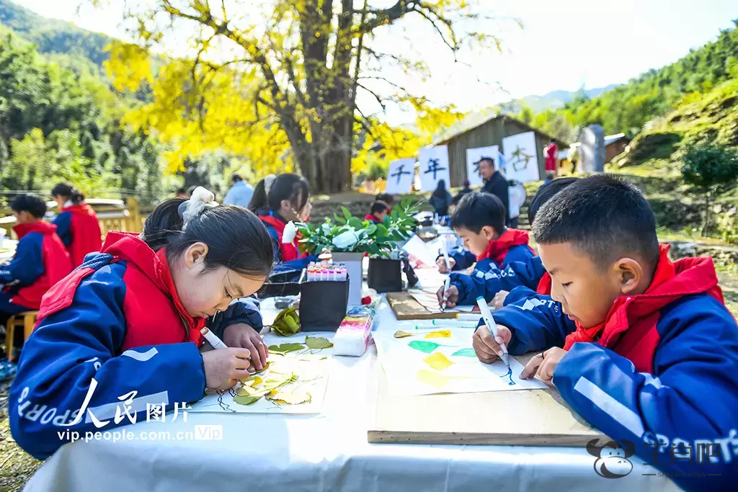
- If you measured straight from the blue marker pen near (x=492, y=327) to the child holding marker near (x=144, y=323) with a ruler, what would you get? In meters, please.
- 0.61 m
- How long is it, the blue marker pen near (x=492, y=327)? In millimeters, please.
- 144 mm
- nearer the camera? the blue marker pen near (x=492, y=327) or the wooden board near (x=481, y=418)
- the wooden board
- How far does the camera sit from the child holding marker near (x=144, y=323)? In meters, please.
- 0.90 m
